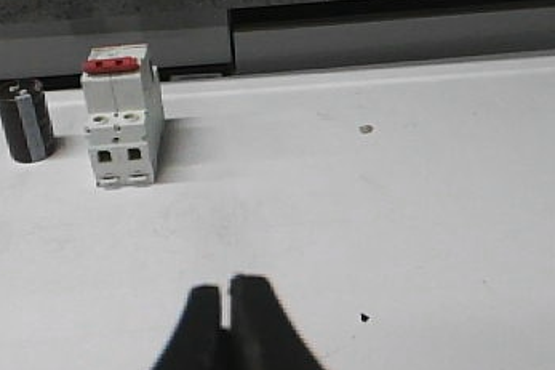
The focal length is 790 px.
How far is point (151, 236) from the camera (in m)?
0.424
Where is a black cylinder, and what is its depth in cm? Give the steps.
Location: (23, 109)
Endpoints: (16, 81), (35, 160)
Span in the image = √((35 − 16)² + (160 − 81)²) = 81 px
Actual span ≈ 5.1 cm
Distance = focal length × actual span ÷ span in the image = 790 × 5.1 ÷ 81 = 49.7 cm
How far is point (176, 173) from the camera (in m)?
0.475
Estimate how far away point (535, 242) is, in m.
0.390
